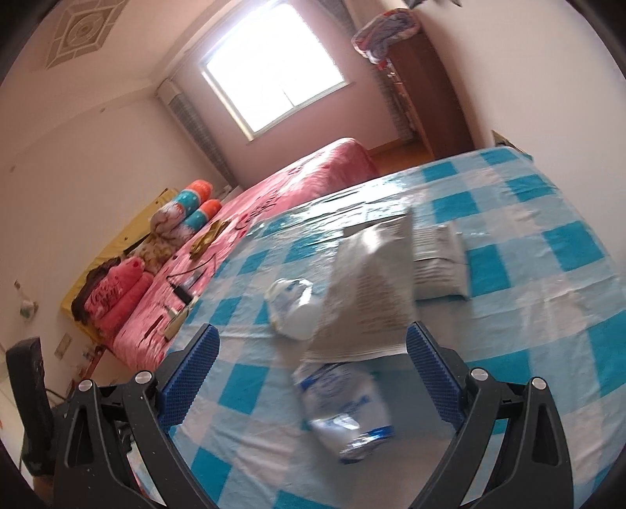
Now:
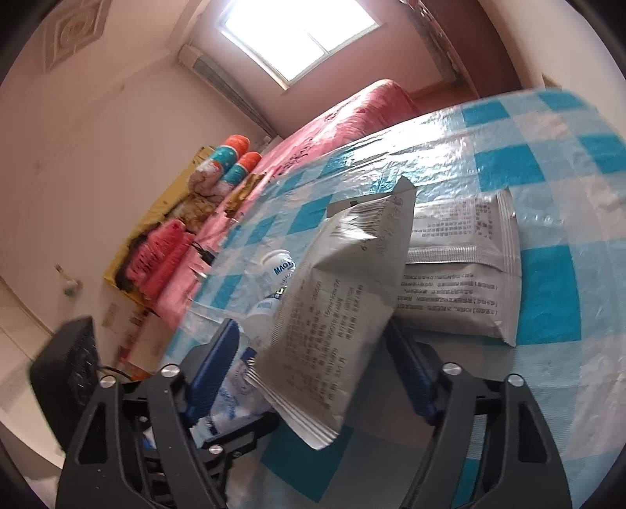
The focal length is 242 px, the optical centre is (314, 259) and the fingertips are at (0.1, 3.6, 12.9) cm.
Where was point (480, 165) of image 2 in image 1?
[435, 207]
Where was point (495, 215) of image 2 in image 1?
[447, 234]
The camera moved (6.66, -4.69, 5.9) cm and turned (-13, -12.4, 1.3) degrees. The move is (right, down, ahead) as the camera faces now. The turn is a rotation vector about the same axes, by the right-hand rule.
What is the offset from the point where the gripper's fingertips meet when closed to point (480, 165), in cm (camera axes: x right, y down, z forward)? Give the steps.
In image 1: (435, 207)
Lens distortion: too large to triangulate
Estimated depth ≈ 15.6 cm
Right of the camera ≈ 13.8 cm
Down from the camera ≈ -7.9 cm
Offset = (right, down, depth) - fingertips = (13.8, -7.9, 15.6) - (0.1, 3.6, 12.9) = (13.7, -11.5, 2.7) cm
Between the fingers? no
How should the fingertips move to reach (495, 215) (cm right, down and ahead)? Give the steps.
In image 1: (447, 234)
Lens distortion: large, but it has little effect on this depth
Without the rotation = (447, 234) rotated by (13, 12.4, -1.3) degrees = (536, 162)
Disparity in y = 162 - 215 = -53 px
Pixels from centre = 162 - 259 = -97 px
Depth = (focal length × move down - pixels from centre × move ahead) / disparity = (242 × (-4.69) - (-97) × 5.9) / (-53) = (-1134.98 - (-572.3)) / (-53) = -562.68 / (-53) = 10.6 cm
Right of the camera ≈ 10.1 cm
Down from the camera ≈ -2.4 cm
Offset = (right, down, depth) - fingertips = (10.1, -2.4, 10.6) - (0.1, 3.6, 12.9) = (10.0, -6.0, -2.3) cm
Between the fingers? no
